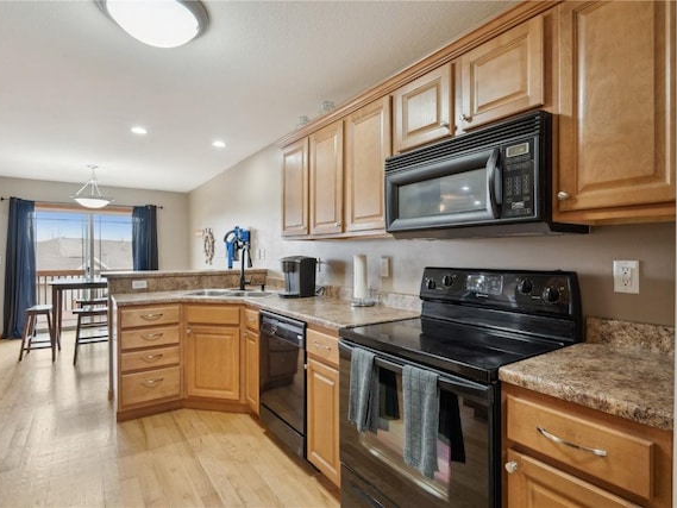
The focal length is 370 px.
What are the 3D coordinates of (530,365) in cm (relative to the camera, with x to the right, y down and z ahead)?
(60, 35, 119)

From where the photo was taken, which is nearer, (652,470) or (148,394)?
(652,470)

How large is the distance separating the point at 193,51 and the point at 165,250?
210 inches

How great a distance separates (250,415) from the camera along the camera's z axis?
281 centimetres

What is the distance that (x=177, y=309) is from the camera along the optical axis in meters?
2.84

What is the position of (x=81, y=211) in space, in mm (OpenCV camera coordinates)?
(-4272, -711, 6047)

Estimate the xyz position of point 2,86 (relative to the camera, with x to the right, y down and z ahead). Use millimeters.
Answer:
(-2318, -1158, 2495)

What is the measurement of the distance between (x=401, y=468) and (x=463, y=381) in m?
0.51

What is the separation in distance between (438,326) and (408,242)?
2.26 ft

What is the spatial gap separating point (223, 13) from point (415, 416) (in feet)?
6.51

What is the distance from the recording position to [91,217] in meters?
6.17

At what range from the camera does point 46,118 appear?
311 cm

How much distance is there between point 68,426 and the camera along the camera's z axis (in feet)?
8.51

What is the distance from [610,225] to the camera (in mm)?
1476

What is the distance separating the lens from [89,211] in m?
6.14

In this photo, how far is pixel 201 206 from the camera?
625cm

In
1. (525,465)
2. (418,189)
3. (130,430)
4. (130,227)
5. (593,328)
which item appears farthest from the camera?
(130,227)

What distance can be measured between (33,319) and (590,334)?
5.83m

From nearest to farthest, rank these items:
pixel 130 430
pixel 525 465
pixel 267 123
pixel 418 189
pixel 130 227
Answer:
pixel 525 465 < pixel 418 189 < pixel 130 430 < pixel 267 123 < pixel 130 227

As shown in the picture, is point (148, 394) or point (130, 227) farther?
point (130, 227)

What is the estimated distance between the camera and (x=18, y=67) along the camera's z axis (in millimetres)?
2253

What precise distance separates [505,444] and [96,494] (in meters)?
2.00

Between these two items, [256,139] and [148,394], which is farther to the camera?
[256,139]
